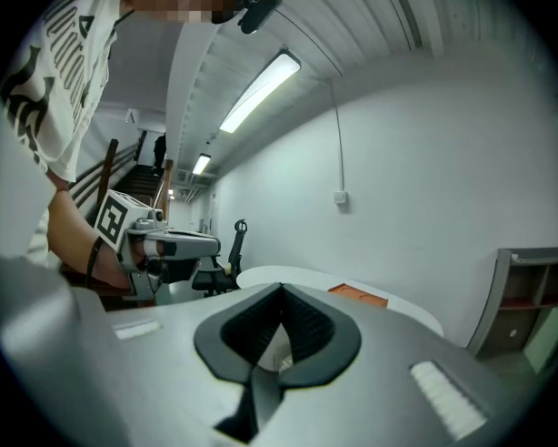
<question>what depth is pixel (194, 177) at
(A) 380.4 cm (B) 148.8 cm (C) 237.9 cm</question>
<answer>A</answer>
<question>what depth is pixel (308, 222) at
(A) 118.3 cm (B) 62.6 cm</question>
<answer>A</answer>
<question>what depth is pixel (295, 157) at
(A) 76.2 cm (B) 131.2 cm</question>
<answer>B</answer>
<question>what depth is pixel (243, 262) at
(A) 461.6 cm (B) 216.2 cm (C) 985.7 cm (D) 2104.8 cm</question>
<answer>B</answer>
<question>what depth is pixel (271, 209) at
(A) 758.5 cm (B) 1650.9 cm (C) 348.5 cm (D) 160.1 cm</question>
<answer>D</answer>
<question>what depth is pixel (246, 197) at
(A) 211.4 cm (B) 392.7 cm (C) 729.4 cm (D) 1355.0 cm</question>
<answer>A</answer>
